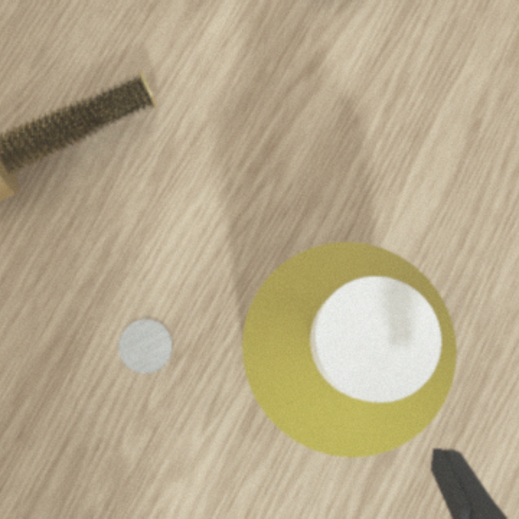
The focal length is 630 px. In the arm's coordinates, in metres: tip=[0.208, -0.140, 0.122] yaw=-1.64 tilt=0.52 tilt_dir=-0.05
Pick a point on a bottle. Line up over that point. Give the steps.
Bottle: pixel (352, 349)
Spot straight below the gripper: (224, 410)
Gap right in the picture ≈ 0.037 m
Gap up in the picture ≈ 0.023 m
Picture right, in the arm's axes = (cos(yaw), sin(yaw)) = (cos(-1.64), sin(-1.64)) = (-0.069, -0.998)
Picture up, in the arm's axes = (-sin(yaw), cos(yaw)) = (0.998, -0.069)
Move = gap right × picture right + gap up × picture up = 0.037 × (-0.069, -0.998) + 0.023 × (0.998, -0.069) = (0.020, -0.039) m
Target = tip + move = (0.208, -0.140) + (0.020, -0.039) = (0.228, -0.179) m
Distance to move = √(0.020² + (-0.039)²) = 0.044 m
Already lined up (within 0.02 m)? 0.044 ≥ 0.02, so no
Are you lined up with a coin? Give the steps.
Coin: pixel (144, 346)
Spot straight below the gripper: (224, 410)
Gap right in the picture ≈ -0.037 m
Gap up in the picture ≈ 0.030 m
Picture right, in the arm's axes = (cos(yaw), sin(yaw)) = (cos(-1.64), sin(-1.64)) = (-0.069, -0.998)
Picture up, in the arm's axes = (-sin(yaw), cos(yaw)) = (0.998, -0.069)
Move = gap right × picture right + gap up × picture up = -0.037 × (-0.069, -0.998) + 0.030 × (0.998, -0.069) = (0.032, 0.035) m
Target = tip + move = (0.208, -0.140) + (0.032, 0.035) = (0.240, -0.105) m
Distance to move = √(0.032² + 0.035²) = 0.047 m
Lined up (within 0.02 m)? 0.047 ≥ 0.02, so no
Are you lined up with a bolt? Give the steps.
Bolt: pixel (35, 140)
Spot straight below the gripper: (224, 410)
Gap right in the picture ≈ -0.086 m
Gap up in the picture ≈ 0.122 m
Picture right, in the arm's axes = (cos(yaw), sin(yaw)) = (cos(-1.64), sin(-1.64)) = (-0.069, -0.998)
Picture up, in the arm's axes = (-sin(yaw), cos(yaw)) = (0.998, -0.069)
Move = gap right × picture right + gap up × picture up = -0.086 × (-0.069, -0.998) + 0.122 × (0.998, -0.069) = (0.128, 0.077) m
Target = tip + move = (0.208, -0.140) + (0.128, 0.077) = (0.336, -0.063) m
Distance to move = √(0.128² + 0.077²) = 0.149 m
Lined up (within 0.02 m)? 0.149 ≥ 0.02, so no
